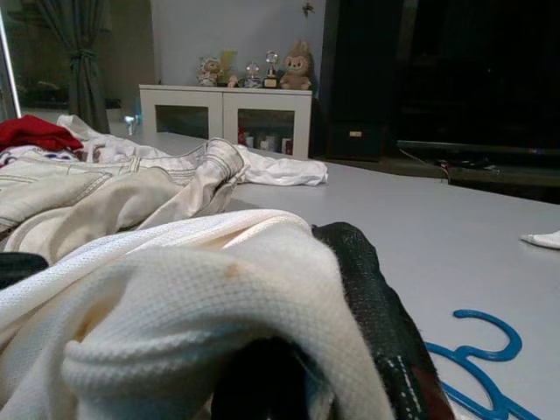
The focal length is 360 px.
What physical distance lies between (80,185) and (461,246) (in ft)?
1.615

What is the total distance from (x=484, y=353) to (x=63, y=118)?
38.52 inches

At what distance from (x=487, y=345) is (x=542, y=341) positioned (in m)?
0.048

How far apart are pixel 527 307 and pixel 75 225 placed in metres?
0.436

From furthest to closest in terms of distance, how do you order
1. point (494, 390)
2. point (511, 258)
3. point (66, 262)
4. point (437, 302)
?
point (511, 258), point (437, 302), point (494, 390), point (66, 262)

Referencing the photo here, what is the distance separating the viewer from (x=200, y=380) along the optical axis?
61 mm

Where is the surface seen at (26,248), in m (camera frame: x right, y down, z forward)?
(-0.239, 0.040, 0.336)

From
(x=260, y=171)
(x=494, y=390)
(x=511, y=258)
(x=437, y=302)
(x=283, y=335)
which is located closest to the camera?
(x=283, y=335)

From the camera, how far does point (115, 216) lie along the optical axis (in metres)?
0.387

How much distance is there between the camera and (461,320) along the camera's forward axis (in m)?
0.297

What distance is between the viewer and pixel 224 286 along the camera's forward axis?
0.058m

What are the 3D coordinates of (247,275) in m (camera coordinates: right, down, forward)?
(-0.005, 0.012, 0.059)

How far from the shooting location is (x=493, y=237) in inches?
19.34

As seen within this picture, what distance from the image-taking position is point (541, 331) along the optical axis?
0.949 feet

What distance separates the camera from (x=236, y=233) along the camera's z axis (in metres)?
0.090

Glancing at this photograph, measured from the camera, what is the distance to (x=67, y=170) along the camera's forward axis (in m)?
0.534

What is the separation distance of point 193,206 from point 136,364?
0.396m

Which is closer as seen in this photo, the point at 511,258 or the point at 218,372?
the point at 218,372

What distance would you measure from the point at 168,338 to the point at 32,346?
0.036 meters

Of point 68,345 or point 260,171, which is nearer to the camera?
point 68,345

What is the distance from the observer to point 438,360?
250 mm

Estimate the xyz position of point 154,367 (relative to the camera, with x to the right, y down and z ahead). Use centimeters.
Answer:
(-2.0, 2.6, 5.7)
